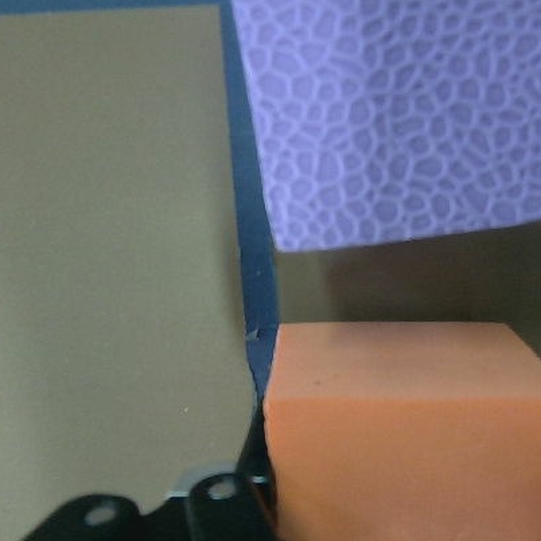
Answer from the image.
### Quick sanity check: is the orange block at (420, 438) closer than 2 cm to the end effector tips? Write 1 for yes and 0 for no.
0

